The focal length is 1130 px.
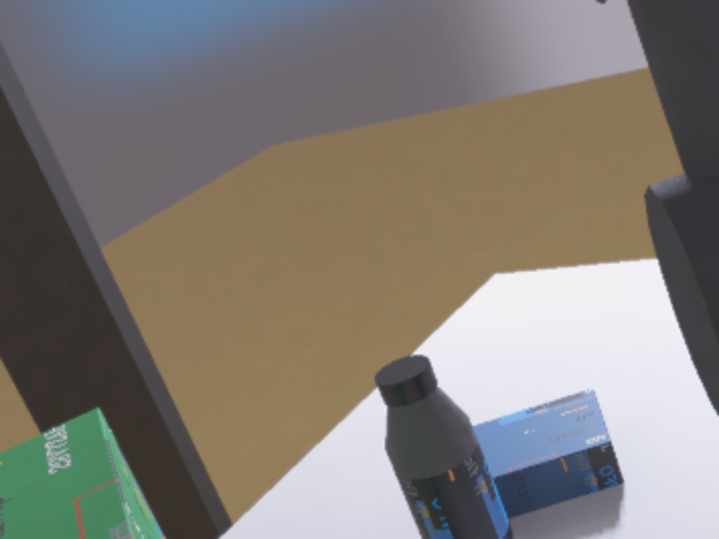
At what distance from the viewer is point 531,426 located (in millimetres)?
671

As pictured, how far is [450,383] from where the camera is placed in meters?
0.840

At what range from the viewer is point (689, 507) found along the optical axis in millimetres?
584

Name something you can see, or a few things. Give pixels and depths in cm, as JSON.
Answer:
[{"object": "box", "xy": [549, 452], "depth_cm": 63.4}, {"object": "bottle", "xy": [446, 481], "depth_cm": 56.3}]

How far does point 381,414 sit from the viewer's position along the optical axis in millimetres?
835

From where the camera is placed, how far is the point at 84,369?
2.063 meters

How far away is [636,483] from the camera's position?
24.58 inches

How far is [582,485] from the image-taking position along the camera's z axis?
63.0cm
